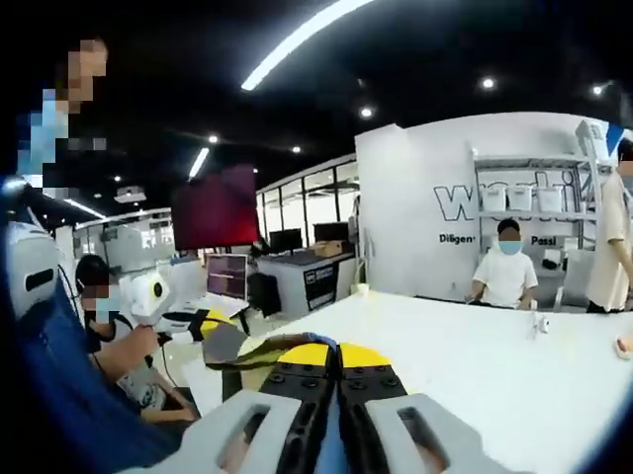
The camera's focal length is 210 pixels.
[request] Along the camera's depth axis, how much farther is the spot at (476, 142) than the spot at (390, 338)? [metres] No need to be exact. Return JSON.
[reply] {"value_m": 1.2}
[request] What's the range from the camera to the spot at (329, 73)? [metres] No need to be exact. Return JSON.
[reply] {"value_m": 1.9}
[request] In terms of depth, which comes first from the camera: the white table at (475, 365) or the spot at (363, 170)? Return JSON.
[reply] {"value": "white table at (475, 365)"}
